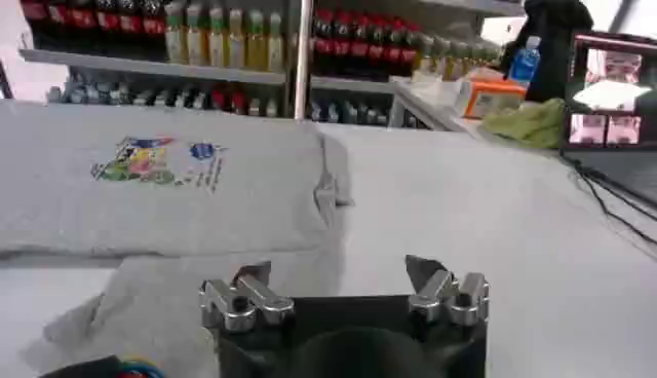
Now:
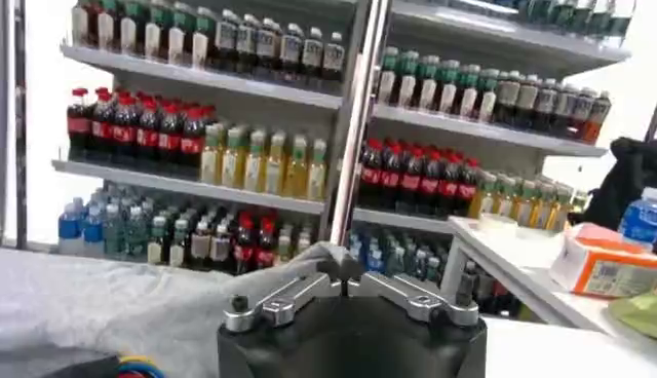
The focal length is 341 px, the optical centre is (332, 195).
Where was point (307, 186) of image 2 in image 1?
[268, 59]
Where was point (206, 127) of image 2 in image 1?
[165, 7]
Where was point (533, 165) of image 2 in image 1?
[473, 28]
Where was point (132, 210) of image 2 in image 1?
[111, 94]
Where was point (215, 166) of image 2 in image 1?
[180, 46]
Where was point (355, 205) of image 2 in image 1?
[312, 75]
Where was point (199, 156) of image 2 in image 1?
[164, 37]
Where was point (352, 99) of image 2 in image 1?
out of view
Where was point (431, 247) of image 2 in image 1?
[381, 109]
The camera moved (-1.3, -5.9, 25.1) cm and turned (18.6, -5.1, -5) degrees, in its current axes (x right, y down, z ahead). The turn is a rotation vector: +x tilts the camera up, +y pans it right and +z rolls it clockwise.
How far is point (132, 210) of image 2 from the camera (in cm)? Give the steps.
Match in image 1: (111, 94)
Lens distortion: small
Without the rotation = (111, 94) rotated by (-18.6, 5.1, 5) degrees = (165, 194)
Shift in x = 165 - 132 = 33 px
Pixels from centre = 165 - 332 = -167 px
Depth = (focal length * move right - pixels from centre * move ahead) / shift = (341 * (-1.3) - (-167) * 25.1) / 33 = (-443.3 - (-4191.7)) / 33 = 3748.4 / 33 = 113.6 cm
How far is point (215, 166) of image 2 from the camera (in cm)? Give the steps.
Match in image 1: (180, 46)
Lens distortion: small
Without the rotation = (180, 46) rotated by (-18.6, 5.1, 5) degrees = (233, 158)
Shift in x = 233 - 215 = 18 px
Pixels from centre = 233 - 332 = -99 px
Depth = (focal length * move right - pixels from centre * move ahead) / shift = (341 * (-1.3) - (-99) * 25.1) / 18 = (-443.3 - (-2484.9)) / 18 = 2041.6 / 18 = 113.4 cm
